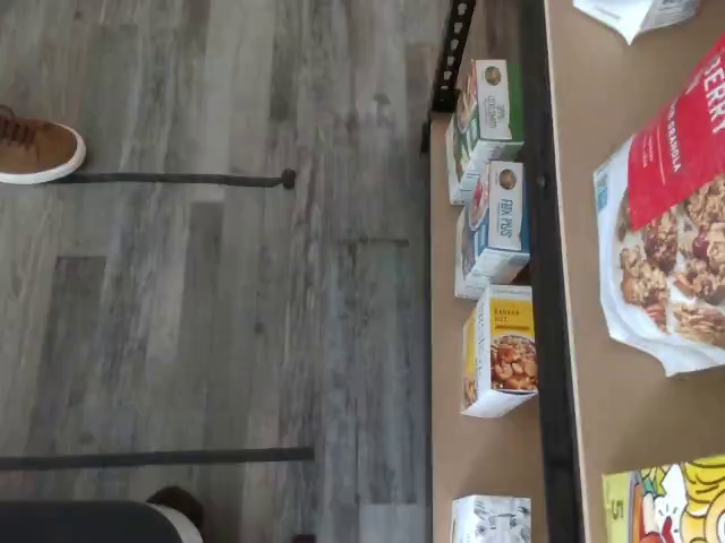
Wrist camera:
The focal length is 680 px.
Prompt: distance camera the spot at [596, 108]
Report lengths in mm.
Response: 397 mm

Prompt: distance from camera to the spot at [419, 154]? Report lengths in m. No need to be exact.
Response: 1.22 m

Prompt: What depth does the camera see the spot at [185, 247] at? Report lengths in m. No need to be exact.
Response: 1.15 m

